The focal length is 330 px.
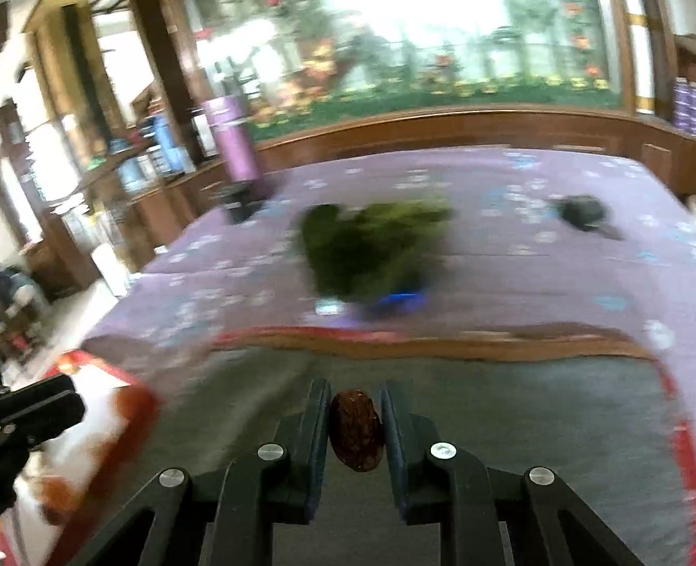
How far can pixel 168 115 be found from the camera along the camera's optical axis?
52.54 inches

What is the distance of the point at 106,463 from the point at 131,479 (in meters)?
0.025

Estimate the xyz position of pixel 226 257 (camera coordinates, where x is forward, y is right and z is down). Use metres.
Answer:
(0.455, -0.177, -0.038)

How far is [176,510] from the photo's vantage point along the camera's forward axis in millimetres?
51

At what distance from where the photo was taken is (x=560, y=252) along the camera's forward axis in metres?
0.280

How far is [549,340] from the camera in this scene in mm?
191

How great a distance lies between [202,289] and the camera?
0.401 meters

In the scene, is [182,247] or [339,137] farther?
[339,137]

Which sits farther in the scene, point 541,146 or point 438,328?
point 541,146

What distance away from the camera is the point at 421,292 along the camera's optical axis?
0.283 meters

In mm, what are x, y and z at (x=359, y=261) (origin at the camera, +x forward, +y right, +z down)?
(291, 10, -19)

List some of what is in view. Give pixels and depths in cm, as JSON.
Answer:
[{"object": "box", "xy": [94, 417], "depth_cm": 24.9}, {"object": "rounder date", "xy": [356, 438], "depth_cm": 10.0}]

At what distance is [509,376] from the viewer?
0.188 m

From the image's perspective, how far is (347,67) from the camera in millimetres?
1131

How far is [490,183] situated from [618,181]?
21.8cm

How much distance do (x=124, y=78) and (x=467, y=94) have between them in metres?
2.274

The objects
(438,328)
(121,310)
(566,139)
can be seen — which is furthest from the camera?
(566,139)

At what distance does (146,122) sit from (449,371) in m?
2.082
